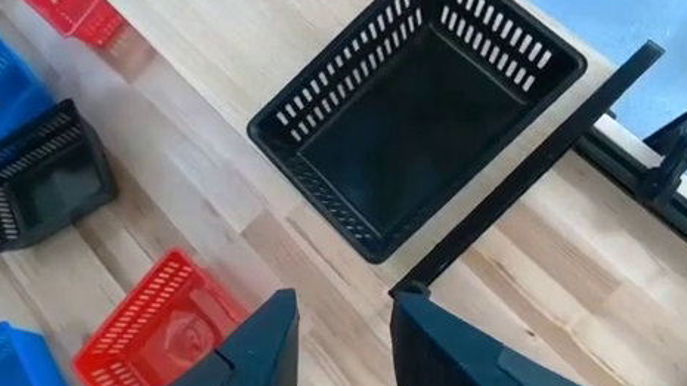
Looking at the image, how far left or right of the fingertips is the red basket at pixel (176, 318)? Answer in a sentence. The arm's lateral step to align the jaws with the red basket at pixel (176, 318) is 5.4 inches left.
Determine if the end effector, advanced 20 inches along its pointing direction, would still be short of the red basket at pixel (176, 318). No
